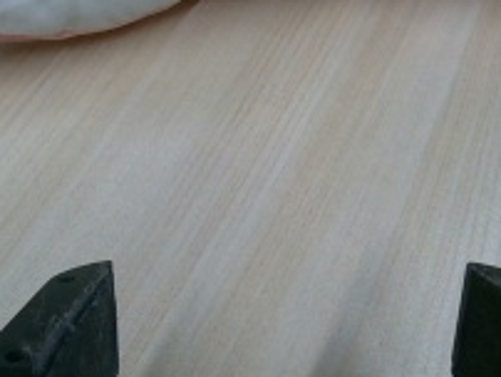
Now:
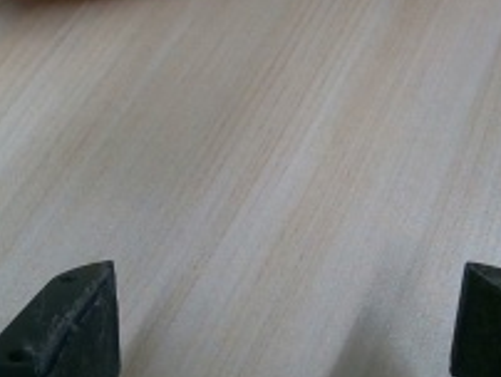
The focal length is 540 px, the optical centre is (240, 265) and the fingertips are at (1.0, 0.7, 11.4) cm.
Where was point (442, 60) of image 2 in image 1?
[399, 102]
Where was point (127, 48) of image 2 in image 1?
[102, 94]
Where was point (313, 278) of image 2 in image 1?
[276, 310]
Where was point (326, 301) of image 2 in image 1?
[290, 330]
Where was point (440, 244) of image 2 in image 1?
[397, 276]
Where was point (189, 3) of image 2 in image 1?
[161, 51]
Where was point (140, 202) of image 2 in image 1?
[113, 239]
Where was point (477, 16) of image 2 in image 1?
[432, 60]
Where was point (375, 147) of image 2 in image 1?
[336, 185]
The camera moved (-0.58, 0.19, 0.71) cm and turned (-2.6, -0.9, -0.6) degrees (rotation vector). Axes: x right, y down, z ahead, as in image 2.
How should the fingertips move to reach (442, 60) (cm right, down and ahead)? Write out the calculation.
Same point in image 1: (399, 102)
Lens distortion: small
With the camera's turn undone = (399, 102) rotated by (2.6, 0.9, 0.6) degrees = (413, 76)
Parallax in x = 413 - 442 = -29 px
Pixels from centre = 413 - 240 = 173 px
Depth = (focal length * move right - pixels from centre * move ahead) / parallax = (540 * (-0.58) - 173 * 0.71) / (-29) = (-313.2 - 122.83) / (-29) = -436.03 / (-29) = 15.0 cm
Right of the camera = (x - centre x) * depth / focal length = (442 - 240) * 15.0 / 540 = 5.6 cm
Down from the camera = (y - centre y) * depth / focal length = (60 - 265) * 15.0 / 540 = -5.7 cm
From the fingertips = (right, down, depth) - fingertips = (5.6, -5.7, 15.0) - (1.0, 0.7, 11.4) = (4.6, -6.4, 3.6) cm
Would the fingertips close on that exact spot? no
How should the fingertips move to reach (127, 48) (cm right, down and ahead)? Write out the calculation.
Same point in image 1: (102, 94)
Lens distortion: small
With the camera's turn undone = (102, 94) rotated by (2.6, 0.9, 0.6) degrees = (111, 66)
Parallax in y = 66 - 48 = 18 px
Pixels from centre = 66 - 265 = -199 px
Depth = (focal length * move down - pixels from centre * move ahead) / parallax = (540 * 0.19 - (-199) * 0.71) / 18 = (102.6 - (-141.29)) / 18 = 243.89 / 18 = 13.5 cm
Right of the camera = (x - centre x) * depth / focal length = (127 - 240) * 13.5 / 540 = -2.8 cm
Down from the camera = (y - centre y) * depth / focal length = (48 - 265) * 13.5 / 540 = -5.4 cm
From the fingertips = (right, down, depth) - fingertips = (-2.8, -5.4, 13.5) - (1.0, 0.7, 11.4) = (-3.8, -6.1, 2.1) cm
Would the fingertips close on that exact spot? no
